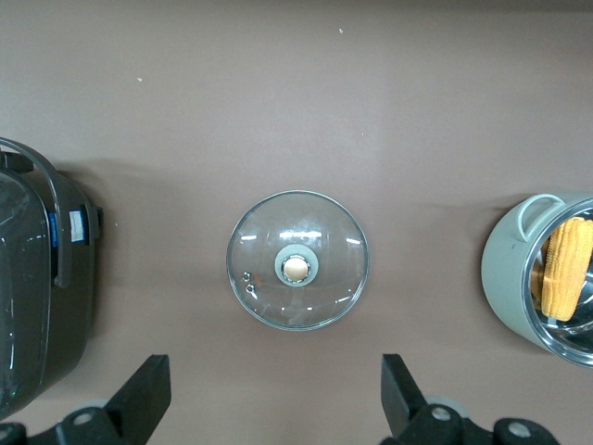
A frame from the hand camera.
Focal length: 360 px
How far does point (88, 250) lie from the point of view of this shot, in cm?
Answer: 55.0 cm, roughly.
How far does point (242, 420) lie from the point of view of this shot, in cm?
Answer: 63.2 cm, roughly.
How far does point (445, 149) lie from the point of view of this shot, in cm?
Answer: 59.2 cm, roughly.
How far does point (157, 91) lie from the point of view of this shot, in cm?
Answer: 59.6 cm, roughly.
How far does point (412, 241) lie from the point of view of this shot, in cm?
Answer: 60.3 cm, roughly.
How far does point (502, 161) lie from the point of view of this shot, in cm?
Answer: 59.1 cm, roughly.
